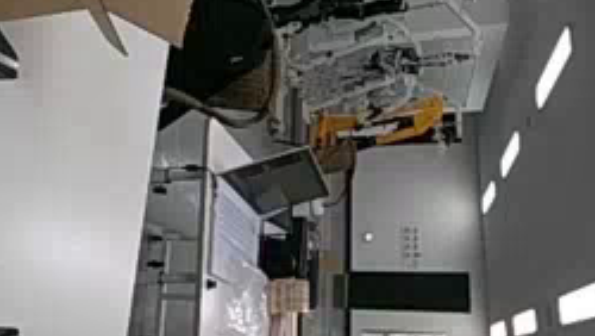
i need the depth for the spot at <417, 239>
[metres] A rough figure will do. 9.41 m
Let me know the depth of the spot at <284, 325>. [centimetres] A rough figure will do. 173 cm
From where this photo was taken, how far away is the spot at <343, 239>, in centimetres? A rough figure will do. 962 cm
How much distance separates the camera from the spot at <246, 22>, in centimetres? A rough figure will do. 150 cm
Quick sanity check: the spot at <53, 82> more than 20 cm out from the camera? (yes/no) yes
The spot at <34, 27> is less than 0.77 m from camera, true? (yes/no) yes
